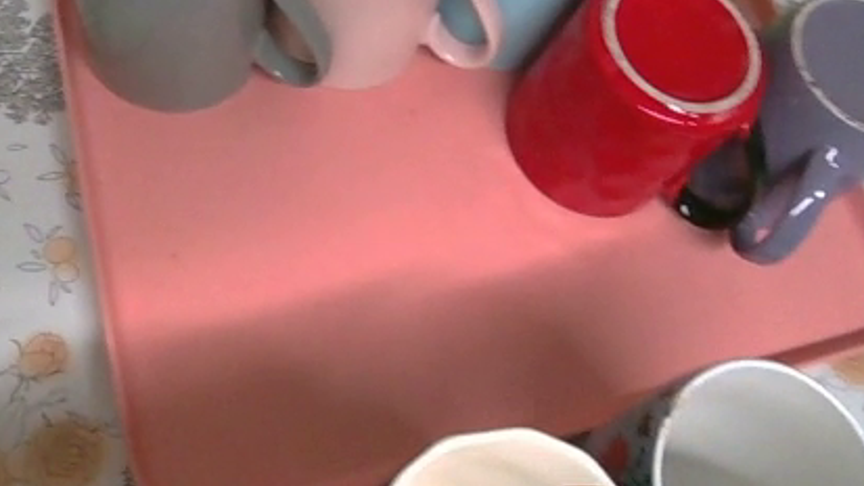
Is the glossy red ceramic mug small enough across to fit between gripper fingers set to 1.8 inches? No.
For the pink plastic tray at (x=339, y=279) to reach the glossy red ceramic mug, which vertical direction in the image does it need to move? Up.
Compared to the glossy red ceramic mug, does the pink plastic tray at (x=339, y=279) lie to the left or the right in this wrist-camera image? Left.
